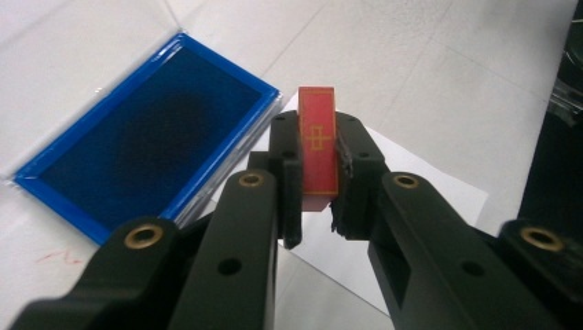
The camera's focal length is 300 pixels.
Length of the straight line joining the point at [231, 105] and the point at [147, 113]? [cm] 5.1 centimetres.
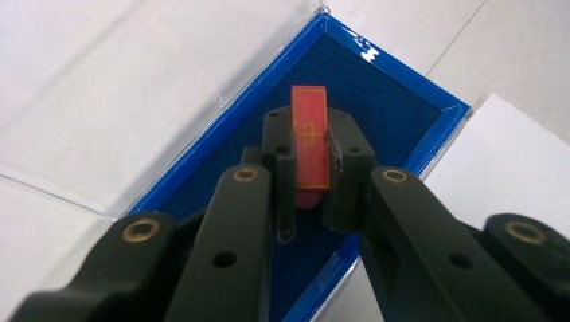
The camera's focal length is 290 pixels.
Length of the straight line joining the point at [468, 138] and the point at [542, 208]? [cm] 4.3 centimetres.
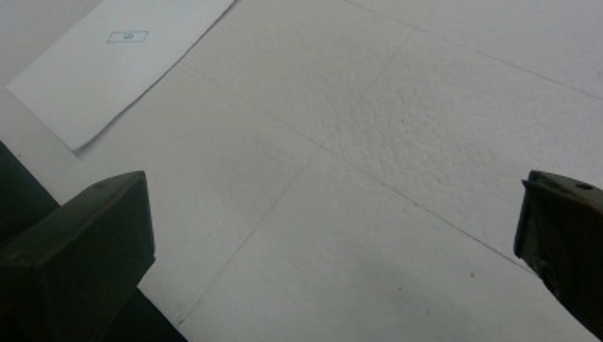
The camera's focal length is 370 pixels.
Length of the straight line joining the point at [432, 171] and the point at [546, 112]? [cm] 6.2 centimetres.
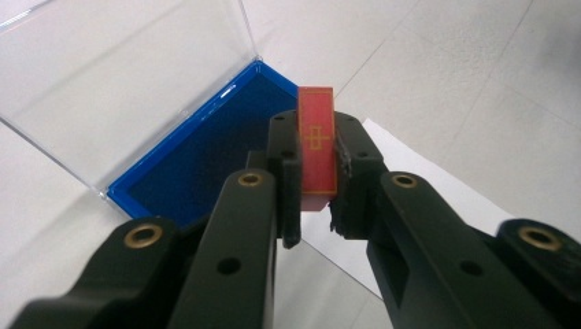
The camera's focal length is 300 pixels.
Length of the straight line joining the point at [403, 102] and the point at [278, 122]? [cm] 16.1 centimetres.
